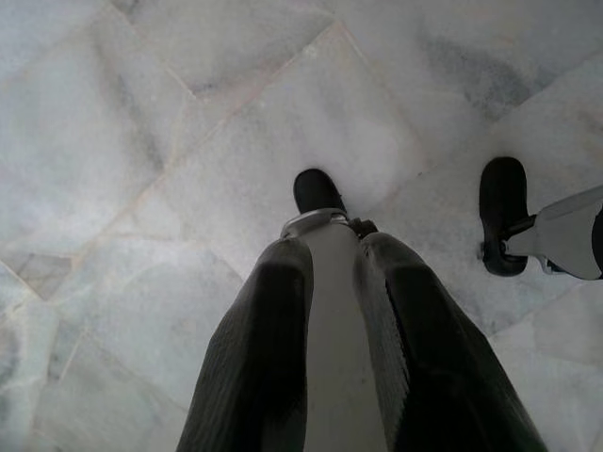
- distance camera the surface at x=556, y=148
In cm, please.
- Approximately 61.0 centimetres.
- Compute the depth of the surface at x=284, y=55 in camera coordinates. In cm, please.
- Approximately 59.1 centimetres.
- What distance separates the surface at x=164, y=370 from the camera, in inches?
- Approximately 28.0 inches.
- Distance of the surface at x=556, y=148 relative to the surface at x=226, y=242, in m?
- Approximately 0.562 metres.
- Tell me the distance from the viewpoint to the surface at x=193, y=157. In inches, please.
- Approximately 24.7 inches.
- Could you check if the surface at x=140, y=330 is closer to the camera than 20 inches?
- No.
